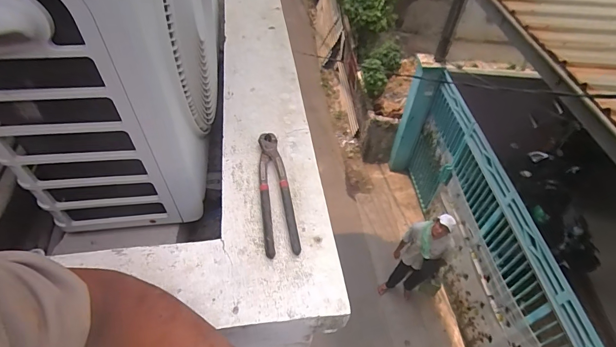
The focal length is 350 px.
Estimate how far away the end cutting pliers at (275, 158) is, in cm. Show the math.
Edge pixels: (260, 135), (274, 255)
Physical size across the view ≈ 18.2 cm
Size in the image = √((274 - 260)² + (255 - 135)²) = 121 px
Distance from the camera = focal length · physical size / size in the image = 350 · 18.2 / 121 = 52.6 cm
